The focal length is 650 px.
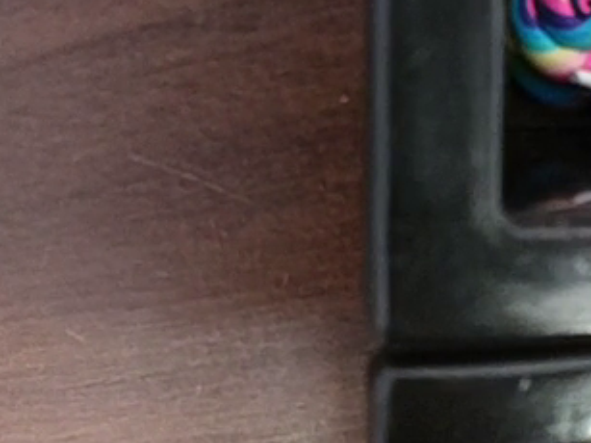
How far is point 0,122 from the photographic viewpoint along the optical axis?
0.128 m

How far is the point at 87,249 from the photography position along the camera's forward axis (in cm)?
13.3

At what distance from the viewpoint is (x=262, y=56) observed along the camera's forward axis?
4.78 inches

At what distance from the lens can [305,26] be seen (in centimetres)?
12.0

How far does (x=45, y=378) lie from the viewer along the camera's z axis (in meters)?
0.140

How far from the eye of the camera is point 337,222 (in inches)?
5.03

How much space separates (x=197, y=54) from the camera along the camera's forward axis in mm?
122

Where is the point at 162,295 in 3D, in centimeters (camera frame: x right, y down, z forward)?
(-2.8, 1.5, 13.4)

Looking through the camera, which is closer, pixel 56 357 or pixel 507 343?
pixel 507 343

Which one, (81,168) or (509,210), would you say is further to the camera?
(81,168)

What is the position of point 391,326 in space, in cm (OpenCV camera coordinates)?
(0.7, 0.8, 4.9)

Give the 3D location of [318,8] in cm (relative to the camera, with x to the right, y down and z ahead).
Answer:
(0.4, -4.0, 11.9)

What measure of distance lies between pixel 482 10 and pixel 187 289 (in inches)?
3.97

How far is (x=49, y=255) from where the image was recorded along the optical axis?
0.438ft

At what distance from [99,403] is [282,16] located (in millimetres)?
93

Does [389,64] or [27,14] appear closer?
[389,64]

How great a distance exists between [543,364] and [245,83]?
89 mm

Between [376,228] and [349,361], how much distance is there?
0.301 ft

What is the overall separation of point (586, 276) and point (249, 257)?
9.0 cm

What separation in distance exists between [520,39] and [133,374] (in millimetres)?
105

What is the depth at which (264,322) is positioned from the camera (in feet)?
0.438
